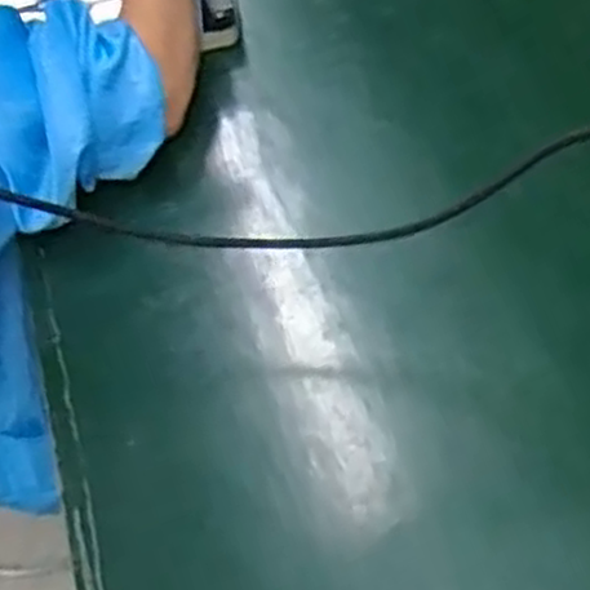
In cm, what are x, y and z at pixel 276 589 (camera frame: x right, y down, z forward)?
(-0.8, 14.3, 45.9)

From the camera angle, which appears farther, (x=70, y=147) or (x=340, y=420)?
(x=70, y=147)

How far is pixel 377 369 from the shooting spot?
1.735ft

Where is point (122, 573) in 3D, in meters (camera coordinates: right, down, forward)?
(-0.085, 0.138, 0.476)

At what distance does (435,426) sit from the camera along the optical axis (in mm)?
501

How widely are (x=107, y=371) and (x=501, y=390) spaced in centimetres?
22.4

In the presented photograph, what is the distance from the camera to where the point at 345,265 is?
1.876ft

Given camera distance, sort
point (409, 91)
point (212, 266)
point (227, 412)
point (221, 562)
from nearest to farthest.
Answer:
point (221, 562) → point (227, 412) → point (212, 266) → point (409, 91)

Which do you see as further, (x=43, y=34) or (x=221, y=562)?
(x=43, y=34)

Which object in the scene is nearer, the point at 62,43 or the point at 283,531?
the point at 283,531

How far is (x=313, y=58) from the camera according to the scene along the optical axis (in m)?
0.71

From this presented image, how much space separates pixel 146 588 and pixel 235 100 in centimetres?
36.5

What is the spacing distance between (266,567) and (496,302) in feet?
0.65

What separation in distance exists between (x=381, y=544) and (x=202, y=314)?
0.581ft

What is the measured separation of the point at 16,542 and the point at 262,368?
88.0 centimetres

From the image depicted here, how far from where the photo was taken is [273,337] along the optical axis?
54.8cm

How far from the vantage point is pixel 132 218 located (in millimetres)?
613

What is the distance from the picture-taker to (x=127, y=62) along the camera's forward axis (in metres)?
0.60

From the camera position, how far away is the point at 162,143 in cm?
63.5

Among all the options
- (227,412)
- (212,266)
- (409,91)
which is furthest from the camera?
(409,91)

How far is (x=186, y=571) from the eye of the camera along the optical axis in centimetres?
47.2

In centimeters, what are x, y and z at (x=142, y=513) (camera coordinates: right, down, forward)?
(-7.8, 11.3, 49.5)

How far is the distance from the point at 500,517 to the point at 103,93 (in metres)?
0.35
